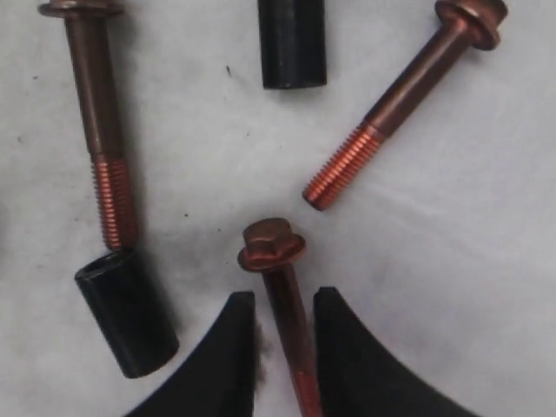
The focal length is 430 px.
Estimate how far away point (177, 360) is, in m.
0.148
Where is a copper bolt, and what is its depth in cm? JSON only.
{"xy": [272, 245], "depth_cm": 12.6}
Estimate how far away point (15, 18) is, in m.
0.121
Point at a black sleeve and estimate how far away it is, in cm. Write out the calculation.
Position in the image: (126, 313)
Edge pixels: (101, 257), (158, 368)
Size in pixels = √((158 - 101)² + (368 - 257)²) = 125 px
Actual size ≈ 3.8 cm
Distance from the camera = focal length · actual size / size in pixels = 430 · 3.8 / 125 = 13.1 cm
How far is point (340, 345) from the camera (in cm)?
8.2
